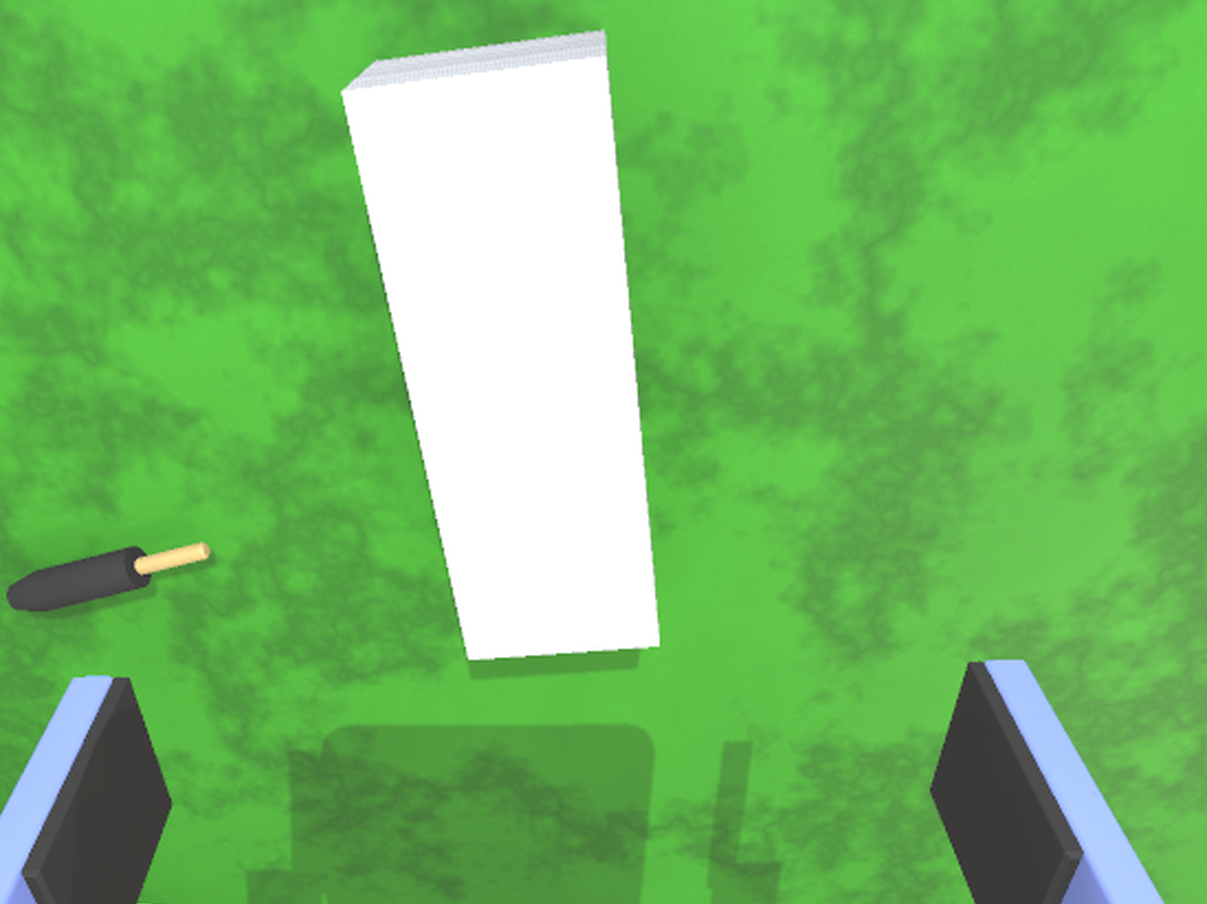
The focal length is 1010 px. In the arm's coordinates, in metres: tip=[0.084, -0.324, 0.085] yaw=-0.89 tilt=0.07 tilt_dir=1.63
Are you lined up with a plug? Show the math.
Plug: at (95, 577)
Where the gripper would land: (566, 428)
Gap right in the picture ≈ -0.109 m
Gap up in the picture ≈ -0.050 m
Picture right, in the arm's axes = (cos(yaw), sin(yaw)) = (cos(-0.89), sin(-0.89)) = (0.629, -0.777)
Picture up, in the arm's axes = (-sin(yaw), cos(yaw)) = (0.777, 0.629)
Move = gap right × picture right + gap up × picture up = -0.109 × (0.629, -0.777) + (-0.050) × (0.777, 0.629) = (-0.107, 0.053) m
New position = tip + move = (0.084, -0.324) + (-0.107, 0.053) = (-0.023, -0.271) m
Length of the move = √((-0.107)² + 0.053²) = 0.119 m
Lined up (within 0.02 m)? 0.119 ≥ 0.02, so no
